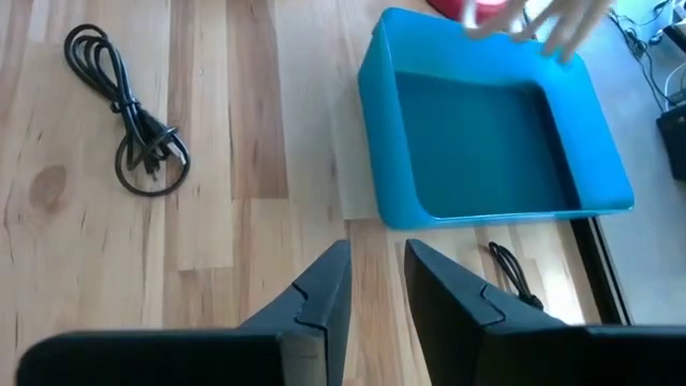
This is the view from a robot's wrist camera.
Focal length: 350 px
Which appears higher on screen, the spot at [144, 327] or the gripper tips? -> the gripper tips
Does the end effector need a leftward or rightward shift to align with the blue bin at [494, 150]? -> right
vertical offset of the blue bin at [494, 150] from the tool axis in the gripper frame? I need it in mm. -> 35mm down
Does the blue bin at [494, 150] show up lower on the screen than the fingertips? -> no
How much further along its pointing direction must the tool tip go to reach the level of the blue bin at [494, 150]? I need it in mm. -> 279mm
